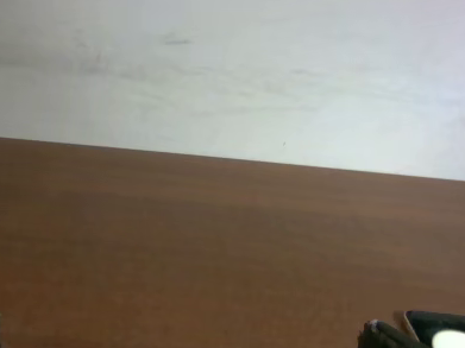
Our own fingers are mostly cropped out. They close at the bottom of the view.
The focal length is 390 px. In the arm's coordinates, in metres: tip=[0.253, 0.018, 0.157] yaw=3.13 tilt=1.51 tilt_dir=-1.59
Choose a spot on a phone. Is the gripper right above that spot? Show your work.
Phone: pixel (460, 337)
Where the gripper would land: below the image
Offset right in the image ≈ 0.244 m
Offset up in the image ≈ 0.158 m
Image right, in the arm's axes = (cos(yaw), sin(yaw)) = (cos(3.13), sin(3.13)) = (-1.000, 0.012)
Image up, in the arm's axes = (-sin(yaw), cos(yaw)) = (-0.012, -1.000)
Move = offset right * image right + offset up * image up = 0.244 * (-1.000, 0.012) + 0.158 * (-0.012, -1.000) = (-0.246, -0.155) m
New position = tip + move = (0.253, 0.018) + (-0.246, -0.155) = (0.007, -0.137) m
Distance to move = sqrt((-0.246)^2 + (-0.155)^2) = 0.291 m
Lined up (within 0.02 m)? 0.291 >= 0.02, so no
